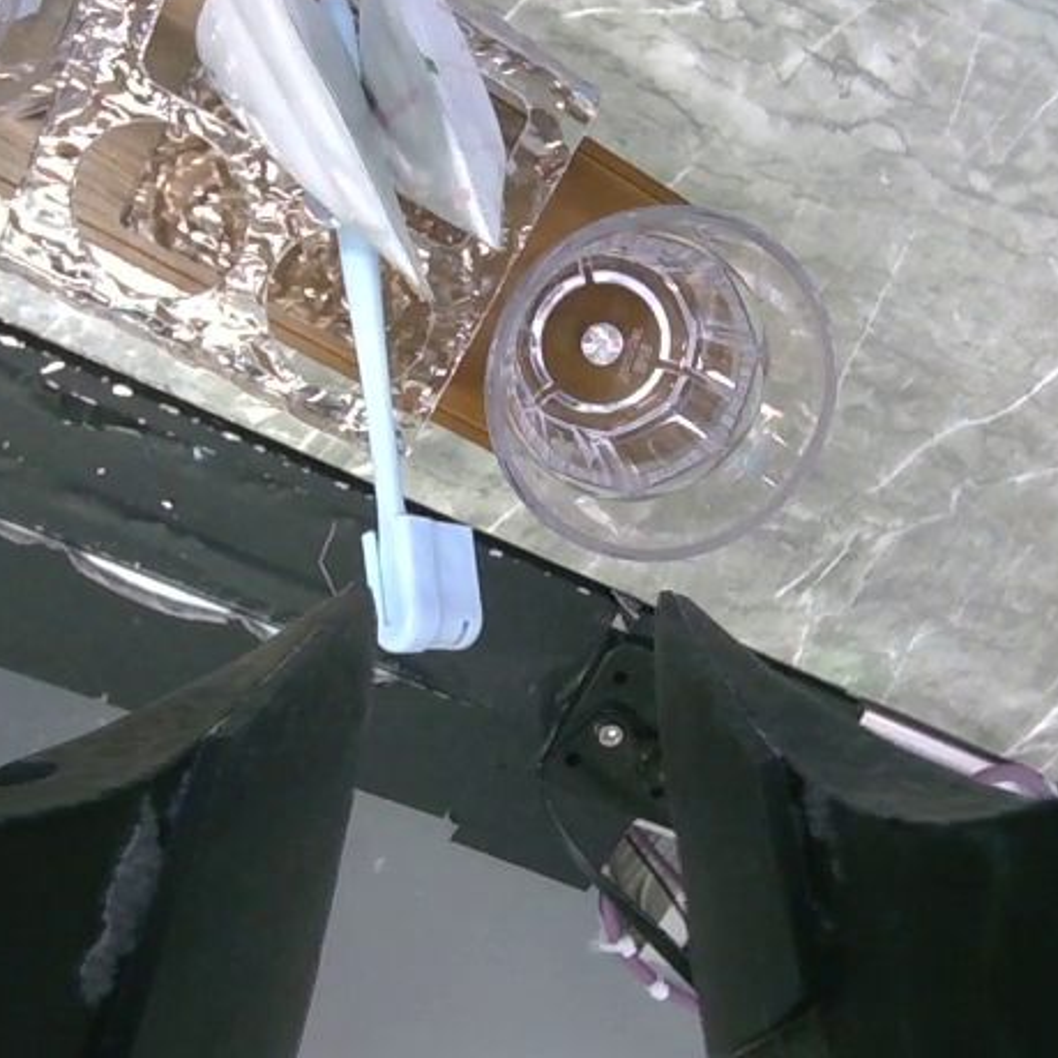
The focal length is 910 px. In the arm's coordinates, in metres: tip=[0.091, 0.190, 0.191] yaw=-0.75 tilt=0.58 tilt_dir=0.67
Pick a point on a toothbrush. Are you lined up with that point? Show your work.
Toothbrush: at (420, 561)
Spot straight below the gripper: (484, 412)
Error right in the picture ≈ -0.016 m
Error up in the picture ≈ -0.007 m
Picture right, in the arm's axes = (cos(yaw), sin(yaw)) = (cos(-0.75), sin(-0.75)) = (0.732, -0.682)
Picture up, in the arm's axes = (-sin(yaw), cos(yaw)) = (0.682, 0.732)
Move = error right * picture right + error up * picture up = -0.016 * (0.732, -0.682) + (-0.007) * (0.682, 0.732) = (-0.016, 0.006) m
New position = tip + move = (0.091, 0.190) + (-0.016, 0.006) = (0.075, 0.196) m
Length of the move = sqrt((-0.016)^2 + 0.006^2) = 0.017 m
Lined up (within 0.02 m)? 0.017 < 0.02, so yes
